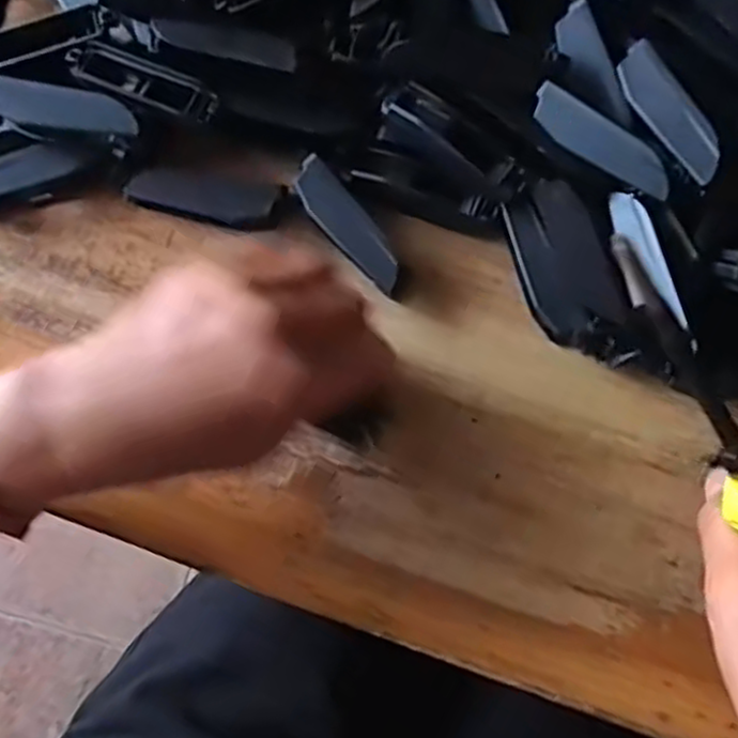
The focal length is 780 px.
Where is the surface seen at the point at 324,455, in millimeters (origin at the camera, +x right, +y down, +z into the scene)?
(-19, 36, 324)

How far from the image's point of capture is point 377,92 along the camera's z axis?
1.104 feet

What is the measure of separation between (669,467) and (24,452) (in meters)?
0.250

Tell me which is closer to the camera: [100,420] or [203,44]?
[100,420]

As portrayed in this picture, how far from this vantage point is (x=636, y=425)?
0.331m

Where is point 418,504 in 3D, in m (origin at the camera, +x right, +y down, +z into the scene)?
(0.021, 0.056, 0.322)

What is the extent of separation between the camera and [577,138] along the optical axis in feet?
1.033

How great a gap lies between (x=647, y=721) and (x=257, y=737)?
218 mm

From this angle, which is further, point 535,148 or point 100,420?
point 535,148

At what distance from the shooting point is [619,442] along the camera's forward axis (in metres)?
0.330

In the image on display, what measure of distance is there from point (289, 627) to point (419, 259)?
9.01 inches

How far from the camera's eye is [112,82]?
0.336 meters

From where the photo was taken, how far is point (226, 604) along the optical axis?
460 mm

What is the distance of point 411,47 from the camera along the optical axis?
1.090 ft

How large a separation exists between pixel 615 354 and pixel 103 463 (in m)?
0.206

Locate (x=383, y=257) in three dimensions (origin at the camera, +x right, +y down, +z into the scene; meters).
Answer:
(0.006, -0.048, 0.330)

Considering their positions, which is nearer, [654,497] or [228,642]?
[654,497]

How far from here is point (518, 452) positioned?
32.8 cm

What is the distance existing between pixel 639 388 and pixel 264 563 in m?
0.175

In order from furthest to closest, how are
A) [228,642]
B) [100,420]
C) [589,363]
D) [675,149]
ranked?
1. [228,642]
2. [589,363]
3. [675,149]
4. [100,420]

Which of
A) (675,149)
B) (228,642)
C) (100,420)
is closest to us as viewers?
(100,420)

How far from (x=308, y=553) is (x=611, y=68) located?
0.770 feet

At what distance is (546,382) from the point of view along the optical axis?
0.336m
